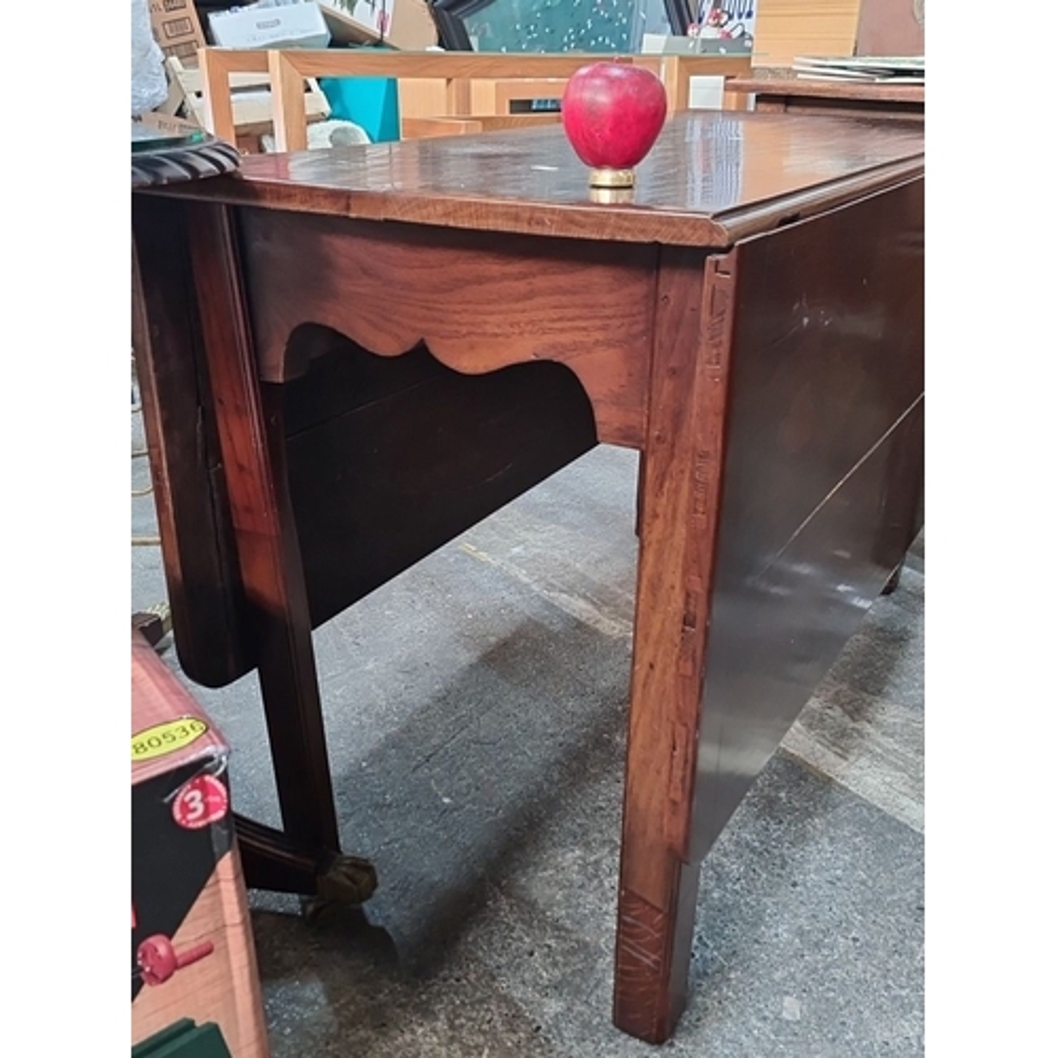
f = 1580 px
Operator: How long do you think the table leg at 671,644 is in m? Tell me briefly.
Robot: The maximum extent of the table leg at 671,644 is roughly 0.66 m.
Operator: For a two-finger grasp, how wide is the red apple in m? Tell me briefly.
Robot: For the red apple, the width is 0.08 m.
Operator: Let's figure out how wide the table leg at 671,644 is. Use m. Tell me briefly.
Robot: Width-wise, the table leg at 671,644 comes in at 0.06 m.
